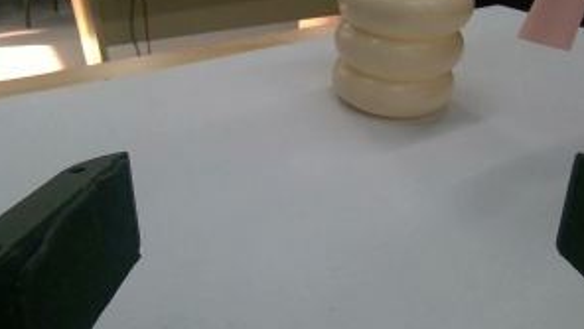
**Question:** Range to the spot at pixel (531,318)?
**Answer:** approximately 19.2 centimeters

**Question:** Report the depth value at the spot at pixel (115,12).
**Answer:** approximately 144.9 centimeters

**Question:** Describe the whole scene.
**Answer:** A white tabletop fills most of the view, with a glossy, cream-coloured ringed object standing near the top and part of something pink in the upper right corner. Two dark gripper fingers reach in from the left and right edges. Behind the table, part of a room with a patch of bright light on the floor is visible.

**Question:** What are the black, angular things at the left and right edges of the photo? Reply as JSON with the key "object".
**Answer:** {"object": "gripper fingers"}

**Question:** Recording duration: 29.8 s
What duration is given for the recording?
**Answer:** The recording duration is given as 29.8 s.

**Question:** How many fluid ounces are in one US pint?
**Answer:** 16 fluid ounces

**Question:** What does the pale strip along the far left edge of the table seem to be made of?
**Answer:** Light-coloured wood

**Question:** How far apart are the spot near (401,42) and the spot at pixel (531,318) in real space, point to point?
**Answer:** approximately 20.1 centimeters

